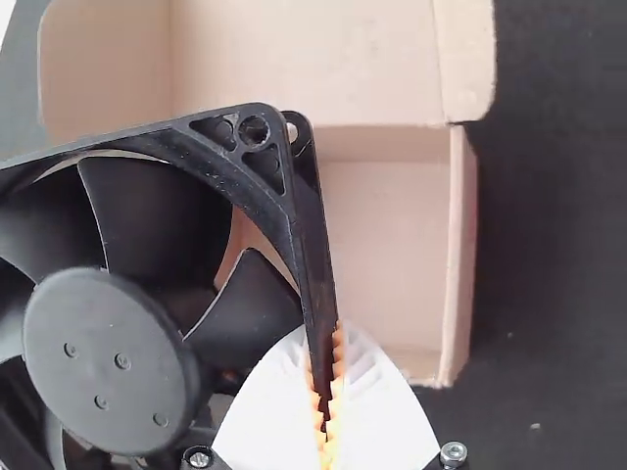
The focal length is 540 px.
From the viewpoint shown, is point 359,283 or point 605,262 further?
point 359,283

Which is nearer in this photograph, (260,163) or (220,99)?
(260,163)

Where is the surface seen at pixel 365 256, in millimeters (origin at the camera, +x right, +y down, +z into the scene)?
(29, 6, 352)

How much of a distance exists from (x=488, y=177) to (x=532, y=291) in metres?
0.078

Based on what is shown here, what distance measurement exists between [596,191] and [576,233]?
31 millimetres

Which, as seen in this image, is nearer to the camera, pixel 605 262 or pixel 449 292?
pixel 449 292

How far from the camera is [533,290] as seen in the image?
314mm

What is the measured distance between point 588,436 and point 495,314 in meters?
0.109

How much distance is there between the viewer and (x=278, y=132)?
0.117 m

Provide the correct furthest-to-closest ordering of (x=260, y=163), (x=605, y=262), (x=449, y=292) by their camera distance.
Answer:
(x=605, y=262), (x=449, y=292), (x=260, y=163)

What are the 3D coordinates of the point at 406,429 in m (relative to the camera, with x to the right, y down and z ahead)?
(0.018, 0.039, 0.107)

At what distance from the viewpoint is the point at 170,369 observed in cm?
13.3

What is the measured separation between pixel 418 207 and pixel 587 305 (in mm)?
129

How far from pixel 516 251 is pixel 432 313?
2.64 inches

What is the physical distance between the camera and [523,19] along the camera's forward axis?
0.326 meters

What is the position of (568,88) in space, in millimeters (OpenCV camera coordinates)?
(166, -106, 312)

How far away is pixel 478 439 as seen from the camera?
31.9 cm

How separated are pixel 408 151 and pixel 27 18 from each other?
0.553 m

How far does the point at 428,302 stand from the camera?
33.5 cm

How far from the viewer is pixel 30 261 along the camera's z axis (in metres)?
0.137

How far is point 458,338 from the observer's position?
0.898 feet

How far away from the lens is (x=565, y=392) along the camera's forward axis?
300 mm

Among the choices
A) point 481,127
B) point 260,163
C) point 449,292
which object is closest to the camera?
point 260,163
